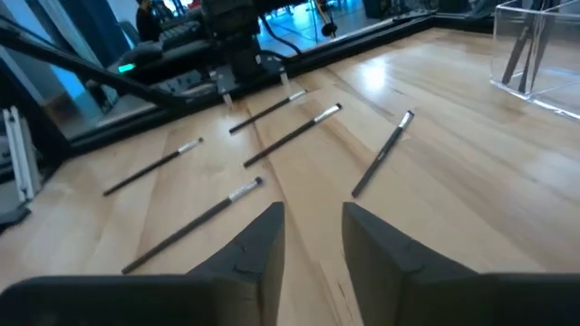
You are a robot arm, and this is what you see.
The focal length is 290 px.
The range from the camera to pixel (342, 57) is 54 cm.
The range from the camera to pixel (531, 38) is 26 cm.
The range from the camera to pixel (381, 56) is 50 cm.
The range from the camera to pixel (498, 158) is 23 cm.
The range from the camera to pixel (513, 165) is 22 cm.
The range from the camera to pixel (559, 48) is 24 cm.
